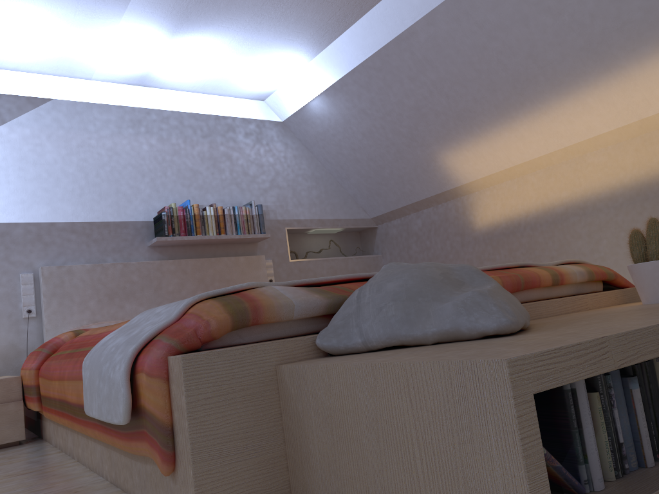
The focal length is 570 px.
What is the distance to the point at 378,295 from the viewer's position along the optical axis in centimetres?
138

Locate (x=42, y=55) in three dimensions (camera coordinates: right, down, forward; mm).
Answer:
(-1908, -1272, 3790)

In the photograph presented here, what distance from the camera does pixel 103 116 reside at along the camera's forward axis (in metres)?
4.22

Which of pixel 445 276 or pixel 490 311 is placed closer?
pixel 490 311

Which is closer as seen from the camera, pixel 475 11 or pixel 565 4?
pixel 565 4

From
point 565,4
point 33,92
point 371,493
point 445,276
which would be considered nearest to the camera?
point 371,493

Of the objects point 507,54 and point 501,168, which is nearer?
point 507,54

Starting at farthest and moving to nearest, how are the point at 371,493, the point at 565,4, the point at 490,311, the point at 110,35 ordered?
the point at 110,35 → the point at 565,4 → the point at 490,311 → the point at 371,493

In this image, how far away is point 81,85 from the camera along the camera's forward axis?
4.18 m

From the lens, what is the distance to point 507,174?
4191 millimetres

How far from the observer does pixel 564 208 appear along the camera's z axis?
386 centimetres

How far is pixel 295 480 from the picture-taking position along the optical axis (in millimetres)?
1226

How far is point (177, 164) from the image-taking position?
4478mm

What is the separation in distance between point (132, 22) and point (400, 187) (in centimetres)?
245

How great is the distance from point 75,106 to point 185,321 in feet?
11.2

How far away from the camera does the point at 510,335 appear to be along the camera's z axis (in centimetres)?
121

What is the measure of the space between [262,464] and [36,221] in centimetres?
326

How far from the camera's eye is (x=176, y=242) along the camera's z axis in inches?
166

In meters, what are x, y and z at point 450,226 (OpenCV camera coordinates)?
(1.00, -0.17, 4.72)

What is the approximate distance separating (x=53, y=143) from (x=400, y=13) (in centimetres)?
254

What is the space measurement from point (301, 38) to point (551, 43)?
167 centimetres

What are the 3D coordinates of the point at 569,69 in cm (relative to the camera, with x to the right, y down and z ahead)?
(141, -105, 336)

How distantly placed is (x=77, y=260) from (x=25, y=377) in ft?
4.45
